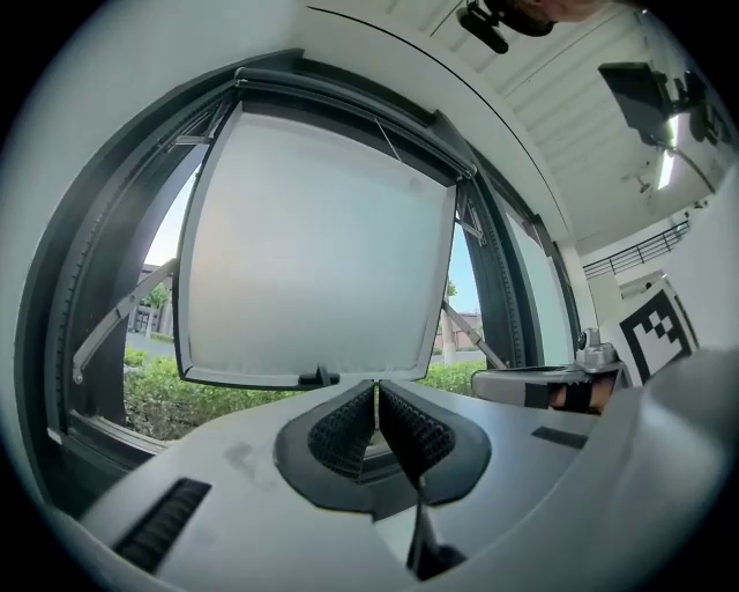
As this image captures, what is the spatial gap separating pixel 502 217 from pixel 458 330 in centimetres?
39.4

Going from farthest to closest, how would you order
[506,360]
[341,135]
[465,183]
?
[465,183]
[341,135]
[506,360]

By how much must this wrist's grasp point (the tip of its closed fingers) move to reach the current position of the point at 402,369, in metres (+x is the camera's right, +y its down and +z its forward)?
(0.094, 0.217, 0.492)

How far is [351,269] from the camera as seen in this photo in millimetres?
497

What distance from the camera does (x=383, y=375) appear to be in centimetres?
56.7

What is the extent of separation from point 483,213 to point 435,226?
0.175 m

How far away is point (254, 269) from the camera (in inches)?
15.30

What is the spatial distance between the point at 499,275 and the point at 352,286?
1.380 ft

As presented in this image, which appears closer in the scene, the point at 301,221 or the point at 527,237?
the point at 301,221

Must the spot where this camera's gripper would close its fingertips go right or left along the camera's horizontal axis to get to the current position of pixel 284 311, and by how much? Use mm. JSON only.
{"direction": "left", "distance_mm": 243}

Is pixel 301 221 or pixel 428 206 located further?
pixel 428 206

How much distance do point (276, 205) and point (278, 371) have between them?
44.9 cm

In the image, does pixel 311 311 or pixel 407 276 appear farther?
pixel 407 276

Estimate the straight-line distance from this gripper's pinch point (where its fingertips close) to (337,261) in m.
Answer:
0.411

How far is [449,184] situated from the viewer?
0.599m

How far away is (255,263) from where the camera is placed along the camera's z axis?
0.388 meters

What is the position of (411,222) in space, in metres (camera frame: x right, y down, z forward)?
(0.128, -0.247, 0.566)

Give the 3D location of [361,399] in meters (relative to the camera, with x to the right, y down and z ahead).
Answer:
(-0.007, 0.059, 0.090)

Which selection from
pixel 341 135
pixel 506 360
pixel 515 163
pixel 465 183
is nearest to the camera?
pixel 506 360

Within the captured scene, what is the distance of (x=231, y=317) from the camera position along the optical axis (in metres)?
0.372

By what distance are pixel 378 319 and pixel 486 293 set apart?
1.138 feet

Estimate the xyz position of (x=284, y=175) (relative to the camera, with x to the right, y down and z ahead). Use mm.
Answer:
(-241, -322, 387)

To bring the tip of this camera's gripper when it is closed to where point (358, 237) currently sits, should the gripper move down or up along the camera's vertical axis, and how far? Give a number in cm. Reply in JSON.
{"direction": "up", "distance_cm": 22.1}

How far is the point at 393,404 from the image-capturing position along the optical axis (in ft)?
0.287

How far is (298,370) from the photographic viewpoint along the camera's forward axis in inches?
17.83

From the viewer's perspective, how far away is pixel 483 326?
1.585 feet

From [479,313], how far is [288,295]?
1.853 feet
